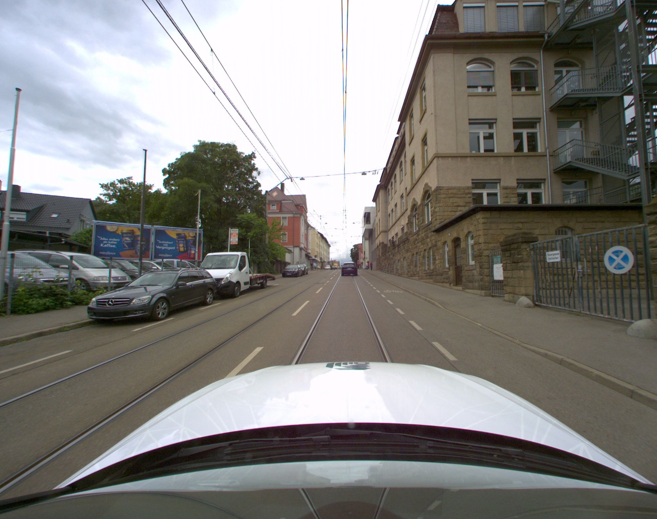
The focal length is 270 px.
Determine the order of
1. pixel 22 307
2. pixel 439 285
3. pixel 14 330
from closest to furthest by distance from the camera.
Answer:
pixel 14 330
pixel 22 307
pixel 439 285

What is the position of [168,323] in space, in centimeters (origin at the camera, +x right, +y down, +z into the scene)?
(-429, 172, 750)

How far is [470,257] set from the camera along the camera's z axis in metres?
12.0

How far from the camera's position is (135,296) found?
7.64 meters

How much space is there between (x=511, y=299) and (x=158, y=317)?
36.4 feet

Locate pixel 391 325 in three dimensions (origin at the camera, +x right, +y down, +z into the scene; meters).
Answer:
(1.59, 1.61, 6.52)

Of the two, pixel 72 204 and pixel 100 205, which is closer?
pixel 72 204

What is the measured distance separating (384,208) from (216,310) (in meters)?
37.1

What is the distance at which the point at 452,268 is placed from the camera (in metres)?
13.8

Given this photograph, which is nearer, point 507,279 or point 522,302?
point 522,302

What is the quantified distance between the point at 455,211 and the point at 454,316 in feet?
34.2

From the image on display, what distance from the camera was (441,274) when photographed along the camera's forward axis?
15.5 meters

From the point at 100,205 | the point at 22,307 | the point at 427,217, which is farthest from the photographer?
the point at 100,205

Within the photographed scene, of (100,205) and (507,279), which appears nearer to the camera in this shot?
(507,279)

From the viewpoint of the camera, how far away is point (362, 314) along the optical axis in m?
7.93

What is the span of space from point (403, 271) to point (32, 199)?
43.0 metres

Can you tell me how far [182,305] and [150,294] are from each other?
1.63 metres

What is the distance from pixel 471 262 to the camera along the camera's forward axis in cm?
1200

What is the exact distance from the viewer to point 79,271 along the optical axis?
9838mm

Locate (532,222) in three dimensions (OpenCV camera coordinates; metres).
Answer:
(8.49, -1.50, 10.54)

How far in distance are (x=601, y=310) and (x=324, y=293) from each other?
33.8 ft

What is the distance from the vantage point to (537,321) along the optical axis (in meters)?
6.08

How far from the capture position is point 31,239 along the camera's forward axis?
2025cm
